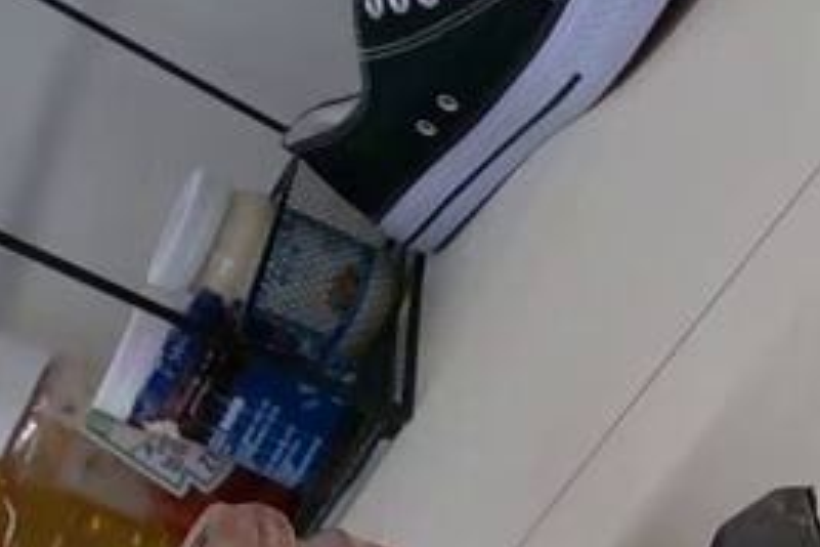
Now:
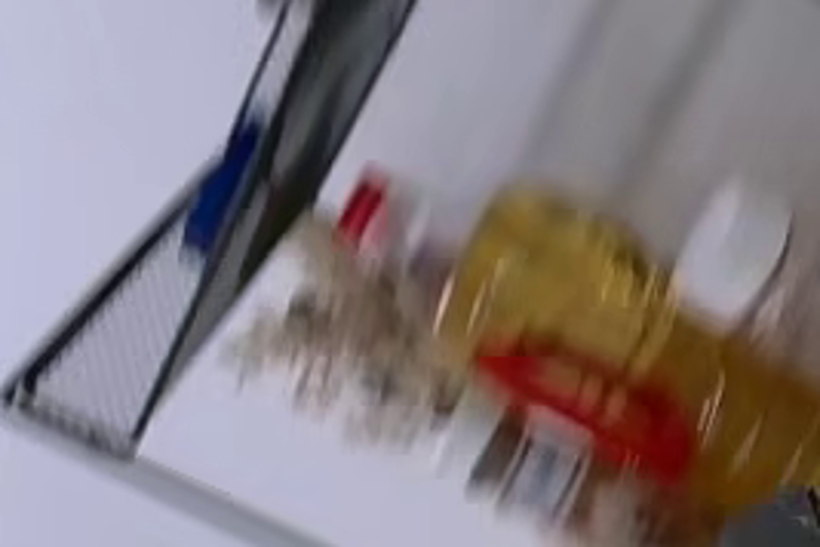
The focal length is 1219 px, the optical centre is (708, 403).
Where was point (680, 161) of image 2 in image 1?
[38, 303]
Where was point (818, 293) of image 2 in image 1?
[76, 424]
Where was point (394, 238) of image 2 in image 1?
out of view
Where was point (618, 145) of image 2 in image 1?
out of view
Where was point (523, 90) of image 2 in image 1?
out of view
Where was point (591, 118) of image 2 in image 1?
out of view
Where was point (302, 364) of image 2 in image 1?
out of view
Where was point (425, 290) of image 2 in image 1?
out of view
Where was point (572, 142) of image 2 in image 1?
out of view
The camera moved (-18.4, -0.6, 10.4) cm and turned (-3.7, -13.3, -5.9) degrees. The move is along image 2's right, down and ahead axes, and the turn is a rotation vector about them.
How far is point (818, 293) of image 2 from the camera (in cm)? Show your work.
In image 1: (76, 424)
Lens distortion: small
With the camera's turn undone = (76, 424) rotated by (3.7, 13.3, 5.9) degrees = (405, 301)
Parallax in x = 405 − 818 = -413 px
Pixels from centre = 405 − 708 = -303 px
Depth = (focal length × move right − pixels from centre × move ahead) / parallax = (1219 × (-18.4) − (-303) × 10.4) / (-413) = (-22429.6 − (-3151.2)) / (-413) = -19278.4 / (-413) = 46.7 cm
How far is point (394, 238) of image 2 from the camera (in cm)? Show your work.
In image 1: out of view, so can't triangulate
Depth by eye ≈ 51.1 cm
